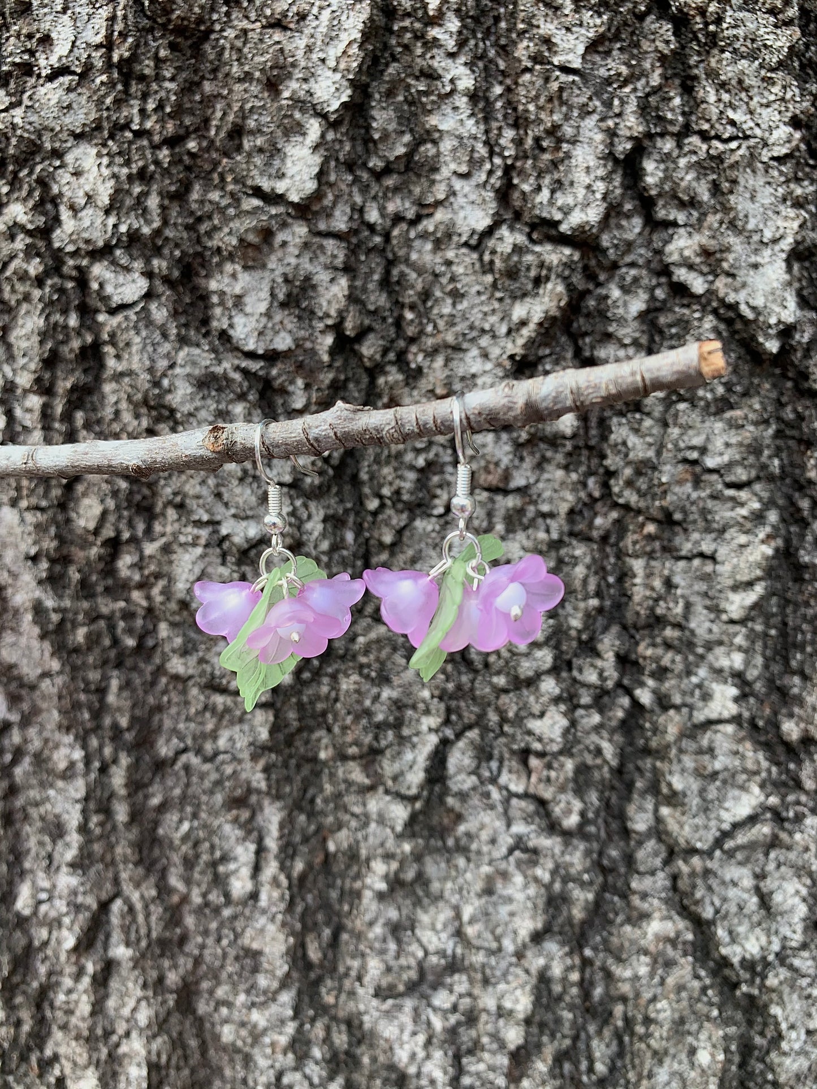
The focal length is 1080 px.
[INFO] the point at (255,244) distance from viewpoint (millimetres): 201
[INFO] depth to the ear wire hook at (463,474) (millimetres): 173
[INFO] Distance (the silver ear wire at (272,520), the point at (210,845)) (millimetres): 73
[INFO] more remote of the point at (210,845) and the pink flower bead at (515,602): point at (210,845)
[INFO] farther from viewpoint the point at (493,844) vs the silver ear wire at (272,520): point at (493,844)
